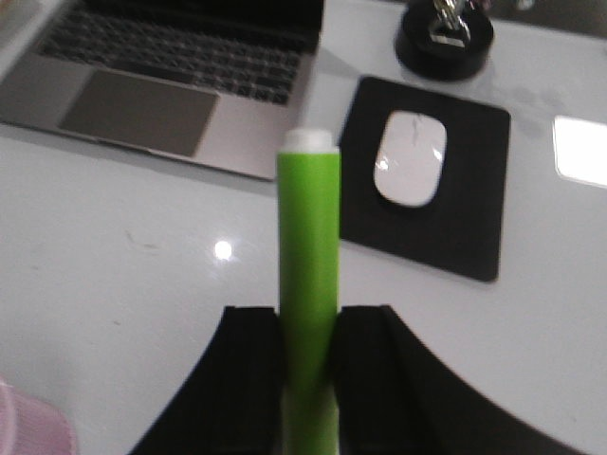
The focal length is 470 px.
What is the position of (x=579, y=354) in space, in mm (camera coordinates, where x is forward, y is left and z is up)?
(366, -217, -107)

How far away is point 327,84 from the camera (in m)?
0.519

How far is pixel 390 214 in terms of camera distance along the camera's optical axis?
16.78 inches

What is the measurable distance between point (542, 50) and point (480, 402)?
23.58 inches

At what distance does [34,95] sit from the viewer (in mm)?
476

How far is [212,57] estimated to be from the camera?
0.518 m

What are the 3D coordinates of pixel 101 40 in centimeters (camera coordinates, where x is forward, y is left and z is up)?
(52.3, 22.2, 19.6)

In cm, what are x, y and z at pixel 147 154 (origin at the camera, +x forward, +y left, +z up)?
(45.1, 14.7, 6.0)

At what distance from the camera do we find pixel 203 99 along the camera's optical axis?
0.484 meters

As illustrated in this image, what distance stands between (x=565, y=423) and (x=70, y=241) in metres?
0.410

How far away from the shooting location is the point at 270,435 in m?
0.073

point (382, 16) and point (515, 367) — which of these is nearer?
point (515, 367)

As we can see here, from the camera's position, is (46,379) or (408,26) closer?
(46,379)

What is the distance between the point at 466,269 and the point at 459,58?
241 mm

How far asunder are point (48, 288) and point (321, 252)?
0.346 meters

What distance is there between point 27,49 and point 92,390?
0.381 meters

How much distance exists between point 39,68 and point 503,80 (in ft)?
1.662

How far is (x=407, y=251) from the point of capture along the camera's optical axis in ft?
1.334

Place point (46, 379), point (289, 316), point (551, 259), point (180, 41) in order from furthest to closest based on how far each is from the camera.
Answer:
point (180, 41)
point (551, 259)
point (46, 379)
point (289, 316)

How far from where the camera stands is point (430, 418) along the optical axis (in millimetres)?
73

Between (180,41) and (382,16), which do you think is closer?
(180,41)

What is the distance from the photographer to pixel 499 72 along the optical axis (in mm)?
540

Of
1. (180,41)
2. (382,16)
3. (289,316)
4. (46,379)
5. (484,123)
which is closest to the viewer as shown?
(289,316)
